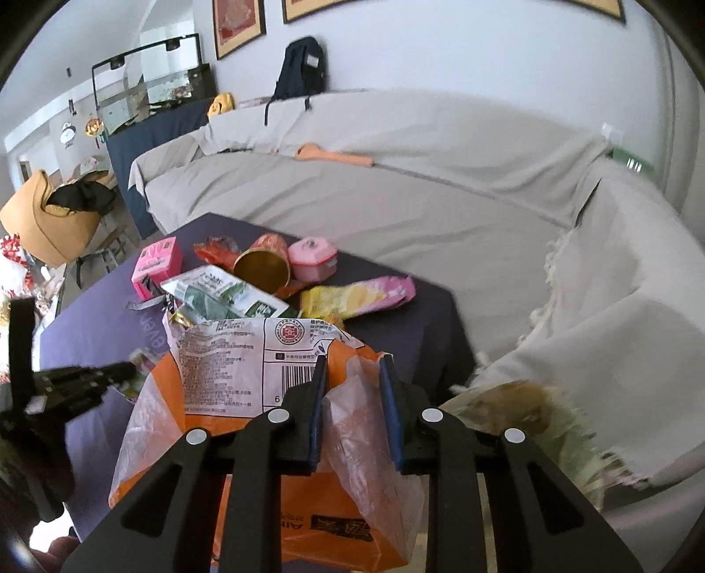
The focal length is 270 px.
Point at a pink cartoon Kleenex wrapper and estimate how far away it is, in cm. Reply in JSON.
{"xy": [383, 293], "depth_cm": 31.2}
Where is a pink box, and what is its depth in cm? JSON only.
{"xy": [160, 259], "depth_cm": 34.5}
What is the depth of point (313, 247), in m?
0.35
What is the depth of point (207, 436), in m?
0.07
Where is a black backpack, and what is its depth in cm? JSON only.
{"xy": [304, 70], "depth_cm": 93.8}
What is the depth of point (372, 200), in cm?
61.9
